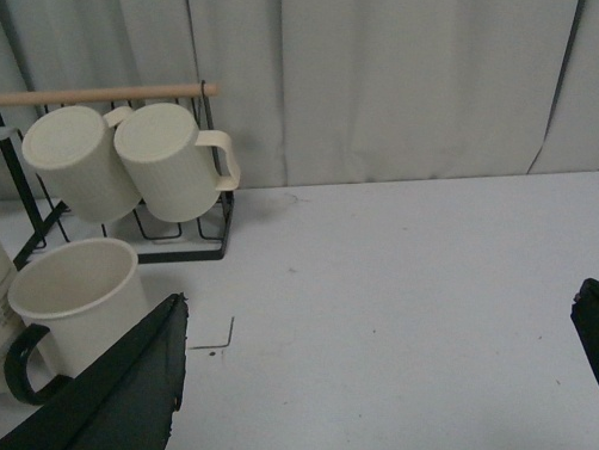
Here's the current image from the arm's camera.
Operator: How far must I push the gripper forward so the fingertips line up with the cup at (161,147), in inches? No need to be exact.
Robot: ~12 in
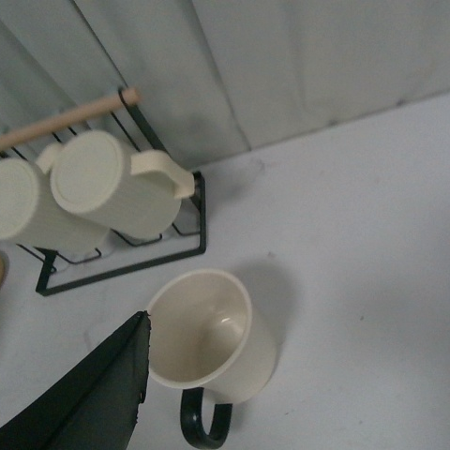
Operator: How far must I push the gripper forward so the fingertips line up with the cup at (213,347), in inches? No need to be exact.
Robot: ~7 in
